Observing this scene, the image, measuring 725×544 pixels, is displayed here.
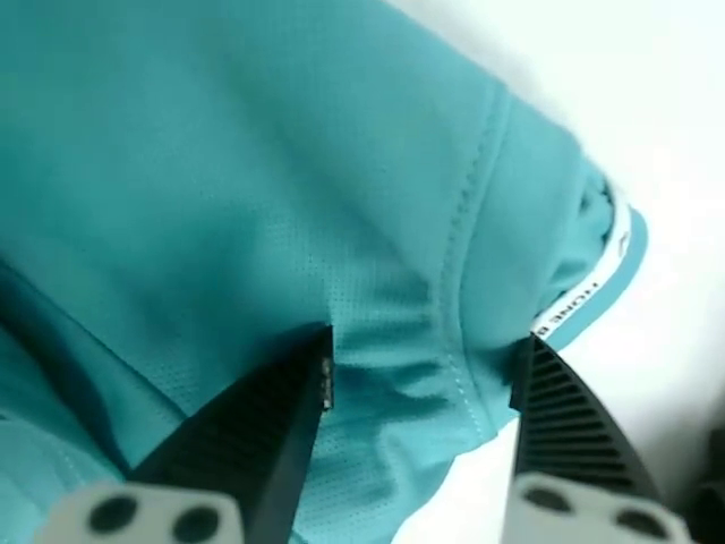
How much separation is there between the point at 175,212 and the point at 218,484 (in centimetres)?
6.6

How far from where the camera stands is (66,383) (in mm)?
124

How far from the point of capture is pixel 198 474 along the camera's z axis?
82 mm

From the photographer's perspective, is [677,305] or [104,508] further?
[677,305]

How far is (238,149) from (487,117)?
2.31 inches

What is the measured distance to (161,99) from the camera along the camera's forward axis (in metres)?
0.113

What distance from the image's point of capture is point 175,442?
0.088 meters

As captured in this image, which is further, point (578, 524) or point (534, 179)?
point (534, 179)

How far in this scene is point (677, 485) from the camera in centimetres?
16.3

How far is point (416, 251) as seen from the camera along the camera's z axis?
0.416ft

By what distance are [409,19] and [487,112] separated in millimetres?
27

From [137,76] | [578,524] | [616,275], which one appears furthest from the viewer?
[616,275]

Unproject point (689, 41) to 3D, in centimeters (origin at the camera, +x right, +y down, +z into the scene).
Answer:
(8.0, -5.8, 12.9)

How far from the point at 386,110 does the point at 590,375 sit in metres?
0.096

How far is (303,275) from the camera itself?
12.5 cm

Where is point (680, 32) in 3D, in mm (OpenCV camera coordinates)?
(77, -60, 128)

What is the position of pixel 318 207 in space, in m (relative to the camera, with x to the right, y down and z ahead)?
(-0.013, -0.015, 0.122)

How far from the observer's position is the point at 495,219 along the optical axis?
0.127 meters

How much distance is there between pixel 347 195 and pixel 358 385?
1.99 inches

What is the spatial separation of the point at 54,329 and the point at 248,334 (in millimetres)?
45

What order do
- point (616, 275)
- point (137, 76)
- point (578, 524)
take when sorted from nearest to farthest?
point (578, 524), point (137, 76), point (616, 275)

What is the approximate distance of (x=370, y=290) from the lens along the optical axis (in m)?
0.127
